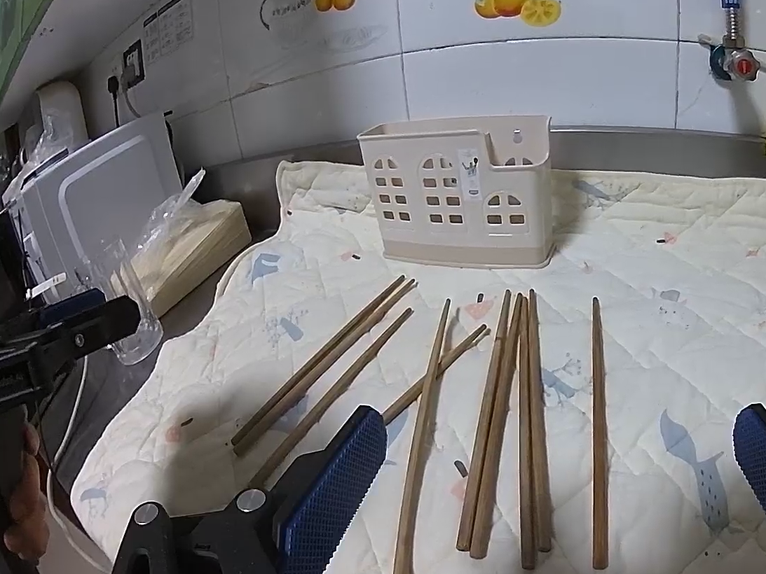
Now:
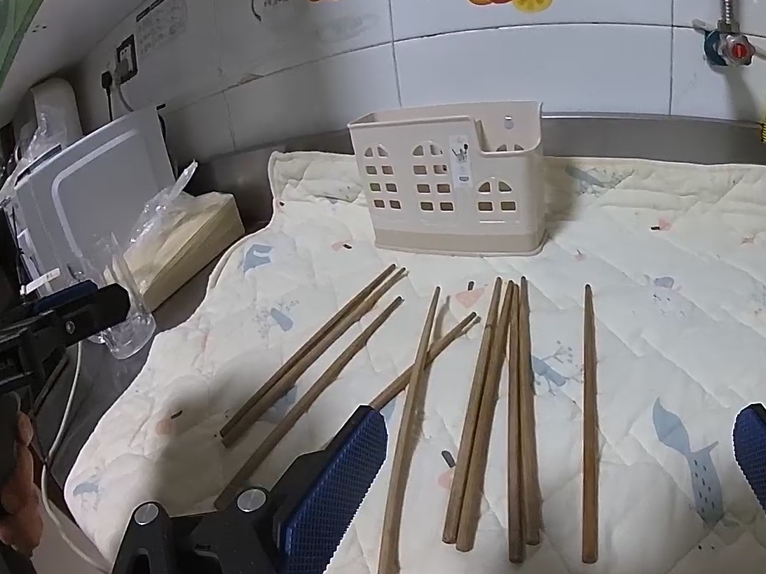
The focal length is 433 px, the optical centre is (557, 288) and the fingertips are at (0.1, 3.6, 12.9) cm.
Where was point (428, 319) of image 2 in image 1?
[439, 331]
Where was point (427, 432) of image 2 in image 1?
[440, 442]
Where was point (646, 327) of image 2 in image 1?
[653, 340]
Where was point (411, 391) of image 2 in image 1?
[422, 402]
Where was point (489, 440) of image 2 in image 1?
[501, 450]
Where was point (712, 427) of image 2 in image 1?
[717, 438]
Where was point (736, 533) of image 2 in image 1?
[741, 540]
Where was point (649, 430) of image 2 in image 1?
[657, 441]
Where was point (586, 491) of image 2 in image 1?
[596, 501]
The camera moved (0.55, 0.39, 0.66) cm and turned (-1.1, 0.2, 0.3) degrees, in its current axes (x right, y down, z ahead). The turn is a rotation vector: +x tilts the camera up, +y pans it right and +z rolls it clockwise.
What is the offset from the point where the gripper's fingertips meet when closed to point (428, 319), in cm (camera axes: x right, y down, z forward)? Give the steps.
Same point in image 1: (439, 331)
Lens distortion: small
Without the rotation = (439, 331) rotated by (1.1, -0.2, -0.3) degrees = (438, 323)
Shift in x = 438 - 428 = 10 px
Pixels from centre = 438 - 557 = -119 px
Depth = (focal length · move right - pixels from centre · move ahead) / shift = (433 · 0.55 - (-119) · 0.66) / 10 = (238.15 - (-78.54)) / 10 = 316.69 / 10 = 31.7 cm
Right of the camera ≈ -9.7 cm
Down from the camera ≈ 2.4 cm
From the fingertips = (right, down, depth) - fingertips = (-9.7, 2.4, 31.7) - (0.1, 3.6, 12.9) = (-9.8, -1.2, 18.8) cm
Would the fingertips close on that exact spot? no
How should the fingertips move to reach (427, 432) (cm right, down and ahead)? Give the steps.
Same point in image 1: (440, 442)
Lens distortion: small
Without the rotation = (440, 442) rotated by (1.1, -0.2, -0.3) degrees = (440, 433)
Shift in x = 440 - 427 = 13 px
Pixels from centre = 440 - 557 = -117 px
Depth = (focal length · move right - pixels from centre · move ahead) / shift = (433 · 0.55 - (-117) · 0.66) / 13 = (238.15 - (-77.22)) / 13 = 315.37 / 13 = 24.3 cm
Right of the camera ≈ -7.8 cm
Down from the camera ≈ 8.7 cm
From the fingertips = (right, down, depth) - fingertips = (-7.8, 8.7, 24.3) - (0.1, 3.6, 12.9) = (-7.9, 5.1, 11.4) cm
Would the fingertips close on that exact spot? no
